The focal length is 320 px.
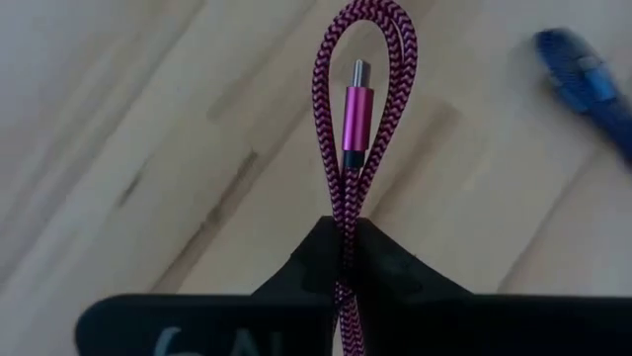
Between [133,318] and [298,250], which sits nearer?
[133,318]

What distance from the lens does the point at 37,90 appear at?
0.148 metres

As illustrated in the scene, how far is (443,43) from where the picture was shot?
16.4cm

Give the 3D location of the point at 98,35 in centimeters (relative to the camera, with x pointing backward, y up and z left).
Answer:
(-15.0, 6.9, 10.5)

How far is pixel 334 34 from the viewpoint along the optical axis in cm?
8.8

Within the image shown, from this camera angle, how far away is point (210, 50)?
0.155m

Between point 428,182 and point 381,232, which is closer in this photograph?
point 381,232

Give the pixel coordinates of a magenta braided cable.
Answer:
(348, 119)

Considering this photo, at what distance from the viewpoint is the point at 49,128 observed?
0.488ft

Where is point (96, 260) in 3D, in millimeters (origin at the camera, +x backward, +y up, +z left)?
(-151, -38, 106)

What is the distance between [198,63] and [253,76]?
27mm

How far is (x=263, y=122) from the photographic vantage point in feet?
0.514

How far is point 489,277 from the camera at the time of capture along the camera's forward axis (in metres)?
0.166

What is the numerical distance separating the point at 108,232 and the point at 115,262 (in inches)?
0.57

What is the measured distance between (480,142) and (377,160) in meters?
0.100

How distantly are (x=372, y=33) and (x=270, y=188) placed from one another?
0.307 ft

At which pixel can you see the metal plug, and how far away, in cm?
[357, 99], 8.9 cm

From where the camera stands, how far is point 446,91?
0.538ft

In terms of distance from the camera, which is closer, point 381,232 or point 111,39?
point 381,232
